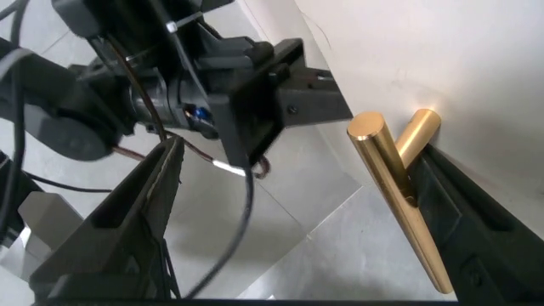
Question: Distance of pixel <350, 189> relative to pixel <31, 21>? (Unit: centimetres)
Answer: 81.4 centimetres

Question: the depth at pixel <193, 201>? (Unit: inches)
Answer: 26.1 inches

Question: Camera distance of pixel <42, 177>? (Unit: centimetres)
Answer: 51.2 centimetres

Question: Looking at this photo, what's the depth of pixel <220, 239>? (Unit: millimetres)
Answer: 766 millimetres

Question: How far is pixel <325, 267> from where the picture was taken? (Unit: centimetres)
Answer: 80.2 centimetres

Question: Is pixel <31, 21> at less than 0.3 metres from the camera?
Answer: no

